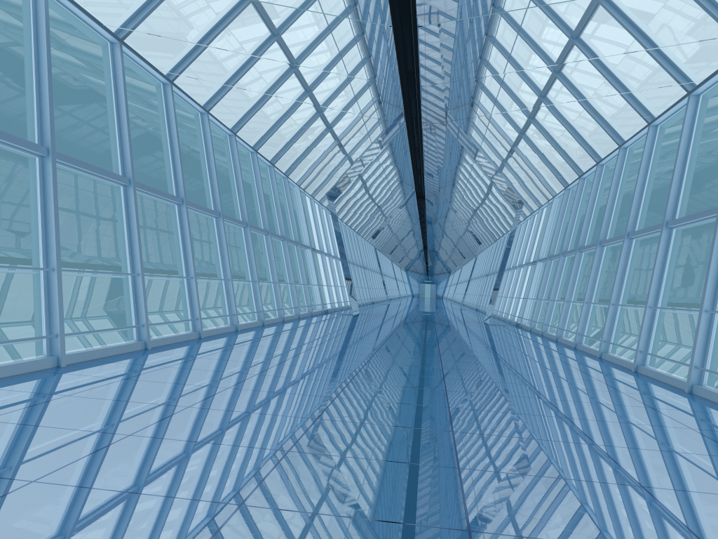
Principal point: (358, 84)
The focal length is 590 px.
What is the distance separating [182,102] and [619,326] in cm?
2690

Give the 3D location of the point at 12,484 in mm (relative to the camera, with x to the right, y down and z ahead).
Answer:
(-1594, 1842, 2734)

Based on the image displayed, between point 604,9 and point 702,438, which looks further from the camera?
point 604,9

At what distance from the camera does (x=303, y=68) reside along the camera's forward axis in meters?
8.43

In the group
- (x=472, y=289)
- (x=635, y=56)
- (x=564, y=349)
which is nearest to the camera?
(x=635, y=56)

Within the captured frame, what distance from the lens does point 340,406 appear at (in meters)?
5.01

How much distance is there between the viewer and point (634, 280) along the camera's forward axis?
80.8 feet

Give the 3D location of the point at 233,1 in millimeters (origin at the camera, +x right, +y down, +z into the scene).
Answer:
(-1419, -938, 6693)

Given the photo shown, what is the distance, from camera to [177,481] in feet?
9.55

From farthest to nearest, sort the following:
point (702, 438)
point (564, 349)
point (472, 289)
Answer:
point (472, 289), point (564, 349), point (702, 438)

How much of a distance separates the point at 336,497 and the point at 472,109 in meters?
7.04

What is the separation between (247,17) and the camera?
278 inches

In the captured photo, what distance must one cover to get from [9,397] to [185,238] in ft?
19.4

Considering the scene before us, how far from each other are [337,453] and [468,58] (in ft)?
15.4

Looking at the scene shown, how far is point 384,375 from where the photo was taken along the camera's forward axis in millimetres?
6907

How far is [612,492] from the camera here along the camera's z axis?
10.4ft

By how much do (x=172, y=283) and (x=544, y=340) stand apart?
784 inches

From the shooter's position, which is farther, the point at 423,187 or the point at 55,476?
the point at 423,187

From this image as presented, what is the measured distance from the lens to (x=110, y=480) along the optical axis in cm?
287

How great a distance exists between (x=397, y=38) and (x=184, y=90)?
6408 millimetres

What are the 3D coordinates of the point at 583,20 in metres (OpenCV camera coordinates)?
(2.51, -0.72, 6.62)

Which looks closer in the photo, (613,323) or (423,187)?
(613,323)

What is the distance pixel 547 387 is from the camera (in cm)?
684
